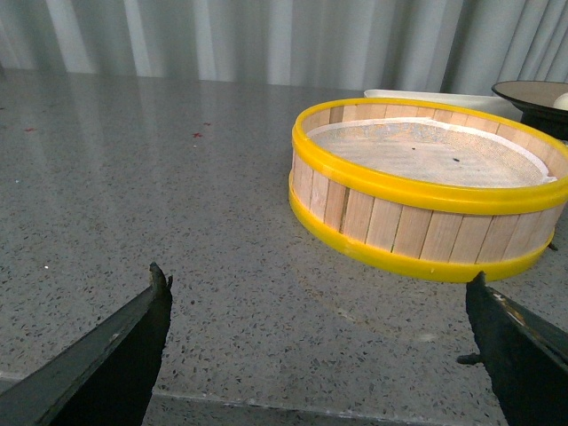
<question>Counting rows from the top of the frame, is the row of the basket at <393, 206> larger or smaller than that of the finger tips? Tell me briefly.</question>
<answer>The row number is smaller for the basket at <393, 206>.</answer>
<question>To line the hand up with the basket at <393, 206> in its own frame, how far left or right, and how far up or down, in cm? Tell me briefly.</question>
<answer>Move 5.7 cm to the right and 3.0 cm down.</answer>
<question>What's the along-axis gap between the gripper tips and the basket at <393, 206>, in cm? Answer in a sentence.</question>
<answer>In the pointing direction, the distance still to close between the jaws and the basket at <393, 206> is 11.0 cm.</answer>
